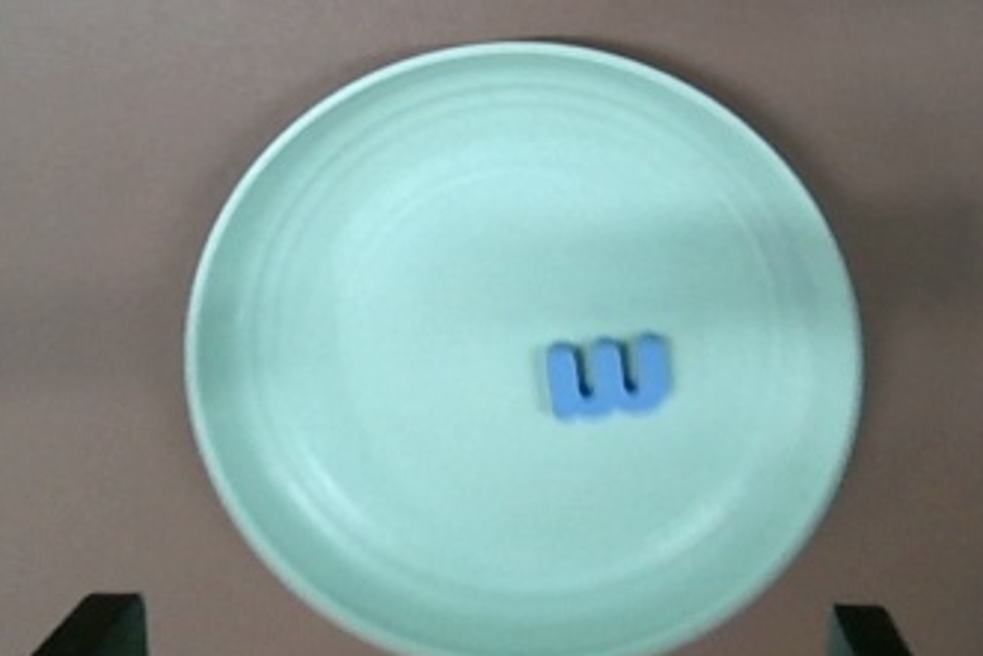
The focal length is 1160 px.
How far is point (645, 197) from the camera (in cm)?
34.5
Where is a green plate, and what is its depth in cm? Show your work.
Position in the image: (524, 360)
Endpoints: (188, 360), (859, 360)
Size in pixels = 859 − 188 = 671 px
Actual size ≈ 20.0 cm
Distance from the camera = focal length × actual size / size in pixels = 1160 × 20.0 / 671 = 34.6 cm
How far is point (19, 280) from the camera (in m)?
0.363
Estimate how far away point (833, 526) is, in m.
0.379
